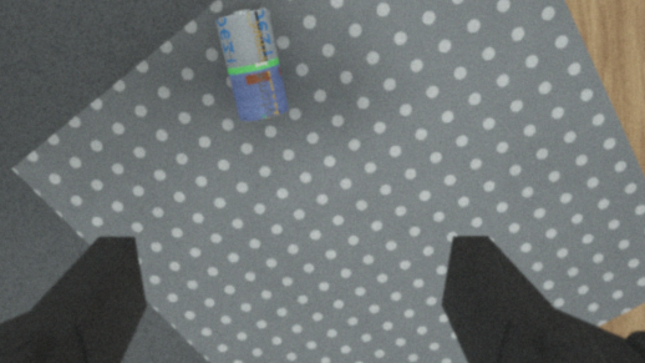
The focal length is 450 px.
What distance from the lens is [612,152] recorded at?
26.8 centimetres

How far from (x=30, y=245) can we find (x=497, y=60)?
29.4cm

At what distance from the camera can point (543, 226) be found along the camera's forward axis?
283 mm

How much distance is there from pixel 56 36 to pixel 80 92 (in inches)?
1.17

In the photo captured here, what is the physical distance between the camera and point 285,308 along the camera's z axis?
296 mm

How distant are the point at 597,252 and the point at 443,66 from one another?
159 mm

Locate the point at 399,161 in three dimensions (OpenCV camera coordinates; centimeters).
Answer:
(4.4, -1.1, 26.4)

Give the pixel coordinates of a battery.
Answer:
(253,64)

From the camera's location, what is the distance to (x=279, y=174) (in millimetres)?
263

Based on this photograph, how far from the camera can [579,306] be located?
30.6 cm

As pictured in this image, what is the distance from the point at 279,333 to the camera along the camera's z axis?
30.3cm

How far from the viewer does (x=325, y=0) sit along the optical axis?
0.231m

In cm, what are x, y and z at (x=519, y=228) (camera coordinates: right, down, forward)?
(12.2, 2.9, 28.3)

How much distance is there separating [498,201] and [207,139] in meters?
0.176

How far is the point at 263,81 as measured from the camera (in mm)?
219

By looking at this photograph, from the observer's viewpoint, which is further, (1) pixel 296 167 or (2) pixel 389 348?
(2) pixel 389 348
